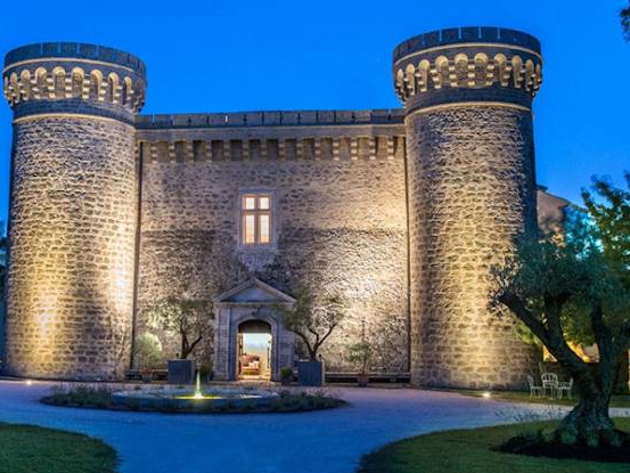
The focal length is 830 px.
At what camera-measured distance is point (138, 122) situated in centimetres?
2684

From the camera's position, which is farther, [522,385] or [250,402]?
[522,385]

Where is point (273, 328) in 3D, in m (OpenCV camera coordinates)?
(-1.26, 2.82, 25.37)

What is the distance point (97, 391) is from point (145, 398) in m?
1.90

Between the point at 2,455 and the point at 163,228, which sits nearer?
the point at 2,455

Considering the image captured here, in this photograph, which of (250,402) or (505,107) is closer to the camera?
(250,402)

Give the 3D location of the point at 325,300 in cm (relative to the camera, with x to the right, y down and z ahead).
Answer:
(31, 198, 2581)

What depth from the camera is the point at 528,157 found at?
81.0ft

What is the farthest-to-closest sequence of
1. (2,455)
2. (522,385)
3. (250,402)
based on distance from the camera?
(522,385) > (250,402) > (2,455)

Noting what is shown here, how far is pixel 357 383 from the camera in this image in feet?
80.5

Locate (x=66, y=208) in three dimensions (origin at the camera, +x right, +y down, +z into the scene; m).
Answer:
(-7.48, -0.86, 24.59)

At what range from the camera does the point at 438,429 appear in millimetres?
13299

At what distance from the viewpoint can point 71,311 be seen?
24.4 metres

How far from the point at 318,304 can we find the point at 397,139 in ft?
18.9

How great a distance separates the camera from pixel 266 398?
1616 cm

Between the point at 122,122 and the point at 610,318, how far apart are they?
615 inches

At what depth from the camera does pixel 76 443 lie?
34.0 ft

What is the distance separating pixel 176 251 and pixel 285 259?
3.52m

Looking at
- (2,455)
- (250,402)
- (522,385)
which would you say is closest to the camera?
(2,455)

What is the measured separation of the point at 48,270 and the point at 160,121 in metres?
6.11

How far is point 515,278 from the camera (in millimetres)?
12270

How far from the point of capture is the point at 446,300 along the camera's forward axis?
23.7 meters

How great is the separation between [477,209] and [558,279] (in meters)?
12.0
